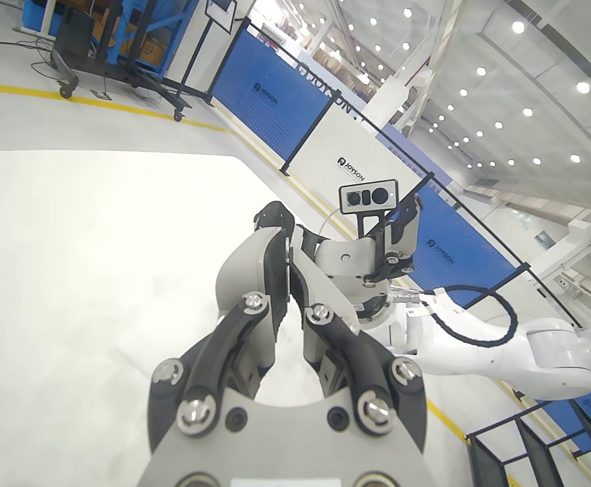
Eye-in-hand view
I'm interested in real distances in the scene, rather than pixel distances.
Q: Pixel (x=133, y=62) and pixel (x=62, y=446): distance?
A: That's roughly 9.1 ft.
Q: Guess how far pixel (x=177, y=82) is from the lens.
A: Its depth is about 8.9 ft.
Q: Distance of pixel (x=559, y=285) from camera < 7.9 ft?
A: no
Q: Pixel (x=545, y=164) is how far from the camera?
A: Estimated at 15.5 ft.
